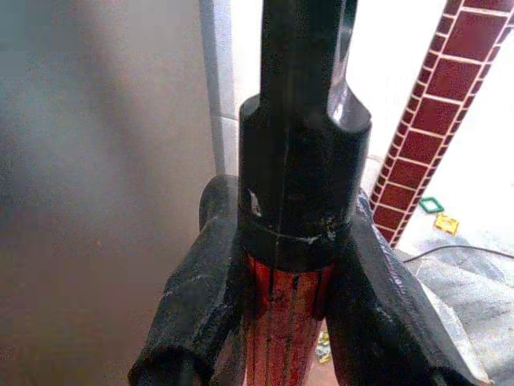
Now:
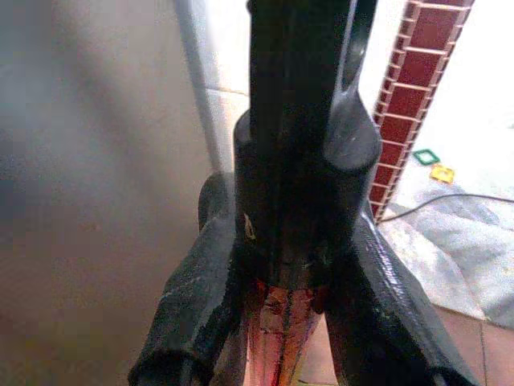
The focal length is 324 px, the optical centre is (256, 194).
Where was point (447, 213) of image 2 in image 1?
[450, 264]
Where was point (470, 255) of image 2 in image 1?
[473, 310]
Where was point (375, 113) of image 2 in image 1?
[388, 156]
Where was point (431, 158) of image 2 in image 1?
[435, 207]
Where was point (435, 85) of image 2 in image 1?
[451, 134]
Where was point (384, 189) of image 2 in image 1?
[391, 233]
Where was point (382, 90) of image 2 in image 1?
[397, 133]
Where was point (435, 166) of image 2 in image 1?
[439, 215]
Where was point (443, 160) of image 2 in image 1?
[447, 209]
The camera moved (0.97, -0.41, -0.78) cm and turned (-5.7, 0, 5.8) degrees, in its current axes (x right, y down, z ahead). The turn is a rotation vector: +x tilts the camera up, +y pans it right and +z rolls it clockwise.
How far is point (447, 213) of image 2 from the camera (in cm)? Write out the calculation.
Match in image 1: (450, 264)
Lens distortion: small
Without the rotation = (450, 264) rotated by (5.7, 0, -5.8) degrees = (452, 211)
Disparity in x = 452 - 447 = 5 px, too small to triangulate
Depth by eye ≈ 92.9 cm
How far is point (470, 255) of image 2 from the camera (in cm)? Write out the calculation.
Match in image 1: (473, 310)
Lens distortion: small
Without the rotation = (473, 310) rotated by (5.7, 0, -5.8) degrees = (476, 253)
Disparity in x = 476 - 470 = 6 px, too small to triangulate
Depth by eye ≈ 84.9 cm
